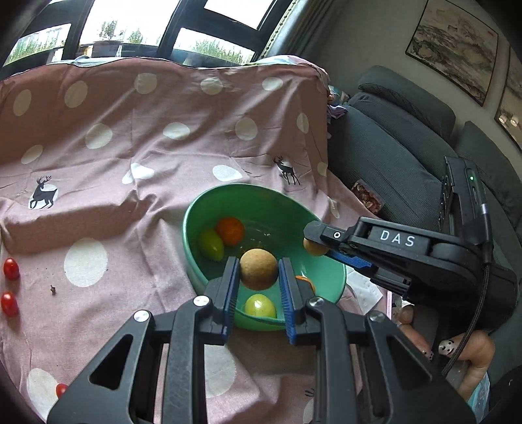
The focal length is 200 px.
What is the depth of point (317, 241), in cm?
16.2
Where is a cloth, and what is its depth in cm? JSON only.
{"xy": [157, 163], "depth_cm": 34.8}
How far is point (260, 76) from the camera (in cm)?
54.5
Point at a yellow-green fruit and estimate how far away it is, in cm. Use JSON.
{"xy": [260, 306], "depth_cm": 19.9}
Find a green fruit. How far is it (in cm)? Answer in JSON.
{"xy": [211, 244], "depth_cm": 24.6}
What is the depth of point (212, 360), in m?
0.142
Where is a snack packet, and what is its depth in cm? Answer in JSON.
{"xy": [367, 196], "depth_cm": 58.8}
